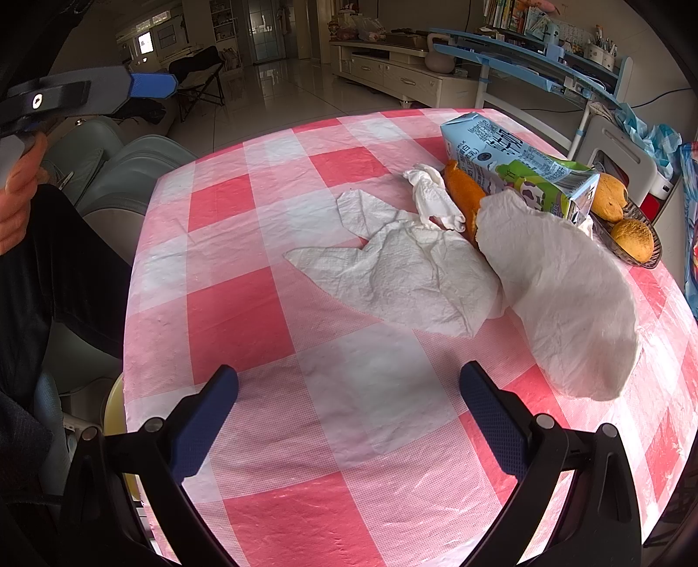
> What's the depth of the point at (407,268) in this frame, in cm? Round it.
14
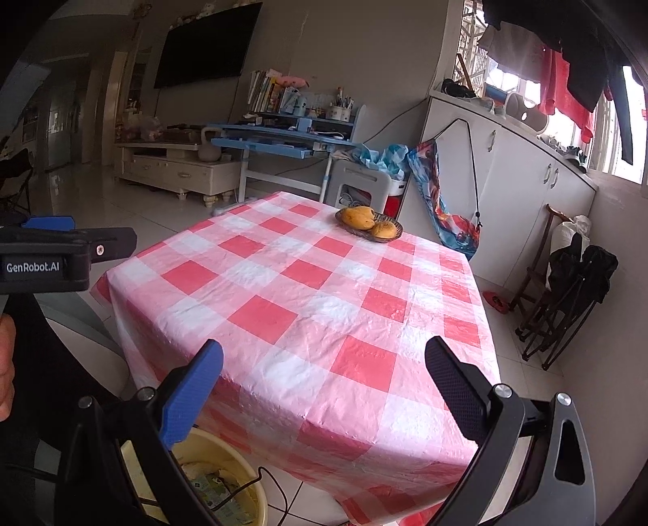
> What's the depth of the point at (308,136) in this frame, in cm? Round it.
100
